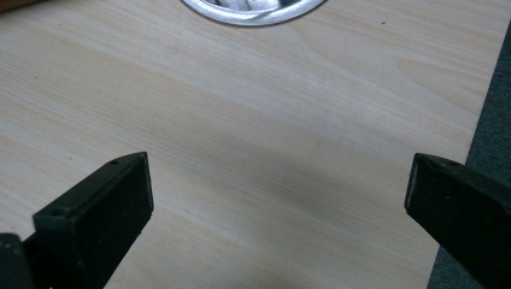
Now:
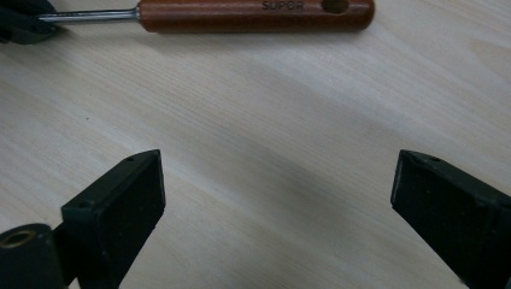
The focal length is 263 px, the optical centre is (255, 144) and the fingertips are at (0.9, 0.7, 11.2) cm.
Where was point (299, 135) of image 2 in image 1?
[257, 155]
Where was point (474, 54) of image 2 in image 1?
[401, 71]
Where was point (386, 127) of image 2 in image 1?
[332, 139]
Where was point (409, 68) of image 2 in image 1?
[346, 87]
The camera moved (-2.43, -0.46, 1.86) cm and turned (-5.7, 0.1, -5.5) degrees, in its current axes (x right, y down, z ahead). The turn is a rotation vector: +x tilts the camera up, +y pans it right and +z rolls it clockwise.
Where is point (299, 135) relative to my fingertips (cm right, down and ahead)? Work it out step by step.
Same point in image 1: (257, 155)
Lens distortion: small
Corrected for the turn = (257, 155) rotated by (5.7, -0.1, 5.5) degrees = (257, 129)
Parallax in x = 257 - 299 = -42 px
Pixels from centre = 257 - 255 = 2 px
Depth = (focal length * move right - pixels from centre * move ahead) / parallax = (263 * (-2.43) - 2 * 1.86) / (-42) = (-639.09 - 3.72) / (-42) = -642.81 / (-42) = 15.3 cm
Right of the camera = (x - centre x) * depth / focal length = (299 - 255) * 15.3 / 263 = 2.6 cm
Down from the camera = (y - centre y) * depth / focal length = (135 - 144) * 15.3 / 263 = -0.5 cm
Offset = (right, down, depth) - fingertips = (2.6, -0.5, 15.3) - (0.9, 0.7, 11.2) = (1.7, -1.2, 4.1) cm
Between the fingers? no
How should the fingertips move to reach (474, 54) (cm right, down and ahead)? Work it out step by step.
Same point in image 1: (401, 71)
Lens distortion: small
Corrected for the turn = (401, 71) rotated by (5.7, -0.1, 5.5) degrees = (413, 57)
Parallax in x = 413 - 474 = -61 px
Pixels from centre = 413 - 255 = 158 px
Depth = (focal length * move right - pixels from centre * move ahead) / parallax = (263 * (-2.43) - 158 * 1.86) / (-61) = (-639.09 - 293.88) / (-61) = -932.97 / (-61) = 15.3 cm
Right of the camera: about 12.9 cm
Down from the camera: about -5.3 cm
Offset = (right, down, depth) - fingertips = (12.9, -5.3, 15.3) - (0.9, 0.7, 11.2) = (12.0, -6.0, 4.1) cm
Between the fingers? no
